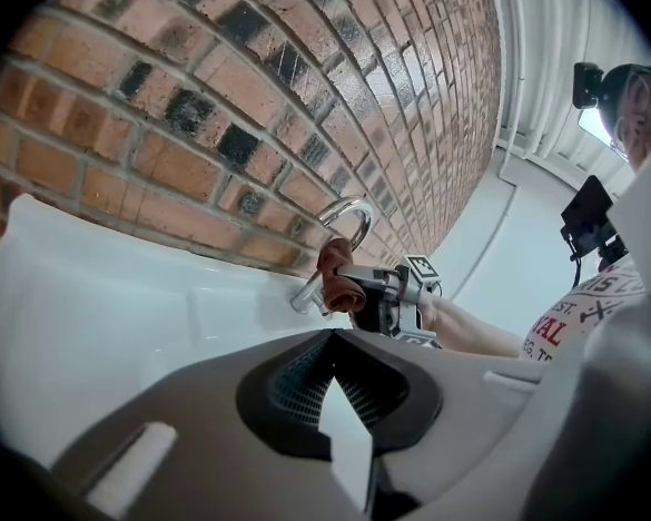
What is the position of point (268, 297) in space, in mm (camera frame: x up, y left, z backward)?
(-75, 113, -323)

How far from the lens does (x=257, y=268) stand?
1.039ft

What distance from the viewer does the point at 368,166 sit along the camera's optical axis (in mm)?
317

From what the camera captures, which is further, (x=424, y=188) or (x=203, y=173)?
(x=424, y=188)

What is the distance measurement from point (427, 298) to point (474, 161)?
3.765ft

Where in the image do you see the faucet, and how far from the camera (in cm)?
(365,216), 28.1 cm

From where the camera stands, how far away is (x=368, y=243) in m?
0.519

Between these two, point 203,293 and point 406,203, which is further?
point 406,203

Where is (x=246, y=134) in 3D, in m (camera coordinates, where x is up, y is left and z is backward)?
(0.156, 0.100, -0.167)

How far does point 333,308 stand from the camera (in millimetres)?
252

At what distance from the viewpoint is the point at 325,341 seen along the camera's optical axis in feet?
0.316

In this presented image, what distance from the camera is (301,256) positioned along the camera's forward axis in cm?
37.1

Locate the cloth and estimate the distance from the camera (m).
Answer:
[336,281], 0.266 m

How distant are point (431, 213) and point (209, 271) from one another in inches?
34.55

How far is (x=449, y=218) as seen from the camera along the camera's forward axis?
3.299 ft

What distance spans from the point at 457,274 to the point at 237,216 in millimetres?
1567

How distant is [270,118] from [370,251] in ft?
1.541

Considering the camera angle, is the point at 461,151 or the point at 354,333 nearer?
the point at 354,333

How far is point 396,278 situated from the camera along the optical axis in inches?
10.48
